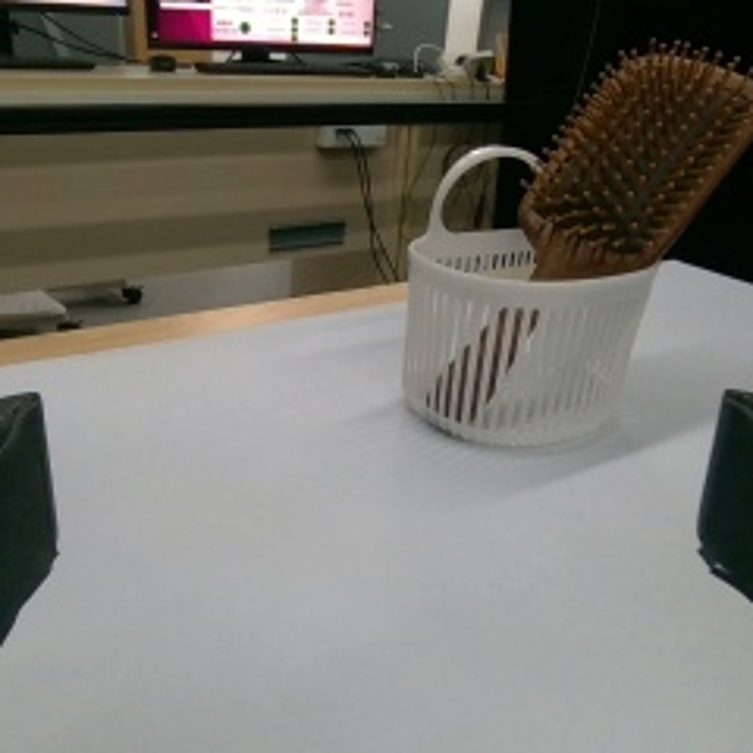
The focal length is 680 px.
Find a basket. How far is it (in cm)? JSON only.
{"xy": [519, 343], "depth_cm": 33.2}
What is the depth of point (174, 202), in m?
1.483
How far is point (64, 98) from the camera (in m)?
1.269
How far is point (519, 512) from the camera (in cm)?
30.9
